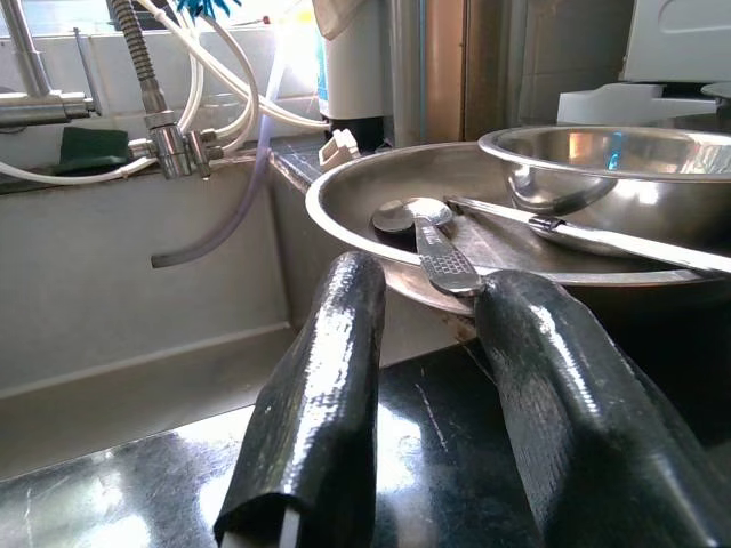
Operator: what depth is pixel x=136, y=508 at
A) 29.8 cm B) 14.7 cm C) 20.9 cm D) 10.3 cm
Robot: D
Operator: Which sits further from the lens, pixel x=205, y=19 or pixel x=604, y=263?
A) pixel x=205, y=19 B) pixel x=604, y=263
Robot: A
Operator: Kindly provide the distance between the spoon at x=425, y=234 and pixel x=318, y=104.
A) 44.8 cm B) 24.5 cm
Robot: A
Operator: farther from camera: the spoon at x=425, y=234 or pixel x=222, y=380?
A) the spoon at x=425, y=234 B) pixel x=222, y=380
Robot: B
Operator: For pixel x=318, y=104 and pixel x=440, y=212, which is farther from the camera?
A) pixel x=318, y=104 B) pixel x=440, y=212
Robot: A
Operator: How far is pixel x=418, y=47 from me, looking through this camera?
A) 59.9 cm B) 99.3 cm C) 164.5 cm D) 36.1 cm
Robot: D
